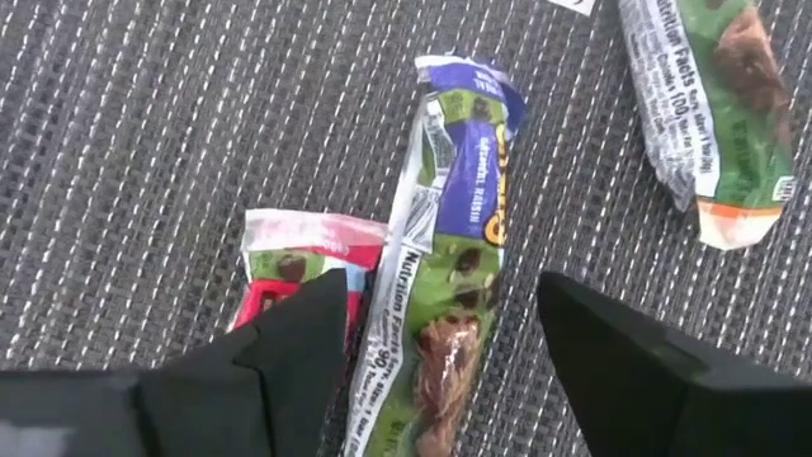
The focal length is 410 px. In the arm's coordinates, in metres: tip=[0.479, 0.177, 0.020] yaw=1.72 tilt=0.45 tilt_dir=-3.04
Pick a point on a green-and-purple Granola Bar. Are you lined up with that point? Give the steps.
Green-and-purple Granola Bar: at (447, 316)
Going straight down, the gripper lands at: (447, 297)
Gap right in the image ≈ -0.001 m
Gap up in the image ≈ -0.005 m
Image right, in the arm's axes = (cos(yaw), sin(yaw)) = (cos(1.72), sin(1.72)) = (-0.149, 0.989)
Image up, in the arm's axes = (-sin(yaw), cos(yaw)) = (-0.989, -0.149)
Move = gap right * image right + gap up * image up = -0.001 * (-0.149, 0.989) + (-0.005) * (-0.989, -0.149) = (0.005, 0.000) m
Goal = tip + move = (0.479, 0.177) + (0.005, 0.000) = (0.484, 0.177) m
Distance to move = sqrt(0.005^2 + 0.000^2) = 0.005 m
Lined up (within 0.02 m)? 0.005 < 0.02, so yes
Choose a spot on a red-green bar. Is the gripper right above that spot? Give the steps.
Red-green bar: at (294, 251)
Going straight down, the gripper lands at: (447, 297)
Gap right in the image ≈ -0.040 m
Gap up in the image ≈ 0.011 m
Image right, in the arm's axes = (cos(yaw), sin(yaw)) = (cos(1.72), sin(1.72)) = (-0.149, 0.989)
Image up, in the arm's axes = (-sin(yaw), cos(yaw)) = (-0.989, -0.149)
Move = gap right * image right + gap up * image up = -0.040 * (-0.149, 0.989) + 0.011 * (-0.989, -0.149) = (-0.005, -0.041) m
Goal = tip + move = (0.479, 0.177) + (-0.005, -0.041) = (0.474, 0.136) m
Distance to move = sqrt((-0.005)^2 + (-0.041)^2) = 0.041 m
Lined up (within 0.02 m)? 0.041 >= 0.02, so no
